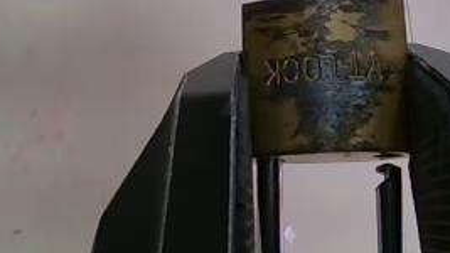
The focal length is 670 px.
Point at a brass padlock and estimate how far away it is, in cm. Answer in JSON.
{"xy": [326, 95], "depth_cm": 8.9}
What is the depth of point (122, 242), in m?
0.063
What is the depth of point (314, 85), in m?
0.090
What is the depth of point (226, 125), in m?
0.076
